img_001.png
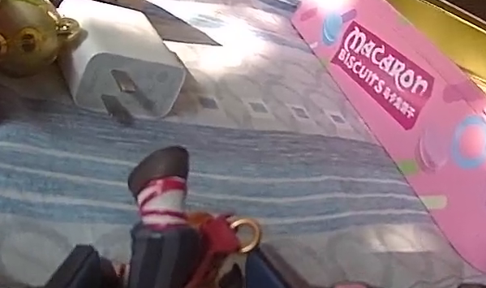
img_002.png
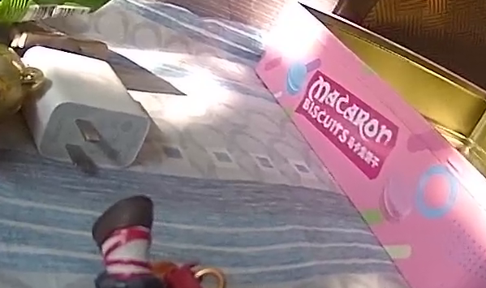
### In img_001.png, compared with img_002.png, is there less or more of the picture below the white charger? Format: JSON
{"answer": "more"}

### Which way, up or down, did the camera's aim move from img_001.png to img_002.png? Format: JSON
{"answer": "up"}

